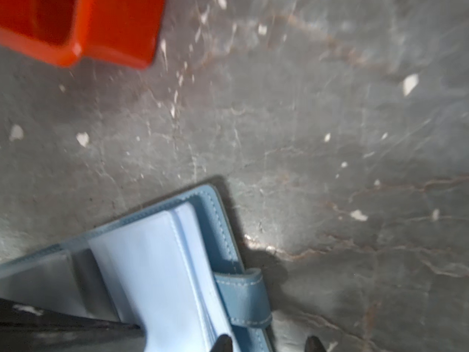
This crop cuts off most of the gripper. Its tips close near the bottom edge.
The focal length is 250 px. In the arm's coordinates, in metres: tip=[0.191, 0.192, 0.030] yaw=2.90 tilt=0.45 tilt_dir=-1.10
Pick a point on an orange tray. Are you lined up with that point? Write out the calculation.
Orange tray: pixel (101, 23)
Where the gripper would land: (281, 314)
Gap right in the image ≈ -0.052 m
Gap up in the image ≈ 0.107 m
Image right, in the arm's axes = (cos(yaw), sin(yaw)) = (cos(2.90), sin(2.90)) = (-0.971, 0.239)
Image up, in the arm's axes = (-sin(yaw), cos(yaw)) = (-0.239, -0.971)
Move = gap right · image right + gap up · image up = -0.052 · (-0.971, 0.239) + 0.107 · (-0.239, -0.971) = (0.025, -0.116) m
Goal = tip + move = (0.191, 0.192) + (0.025, -0.116) = (0.216, 0.076) m
Length of the move = √(0.025² + (-0.116)²) = 0.119 m
Lined up (within 0.02 m)? 0.119 ≥ 0.02, so no
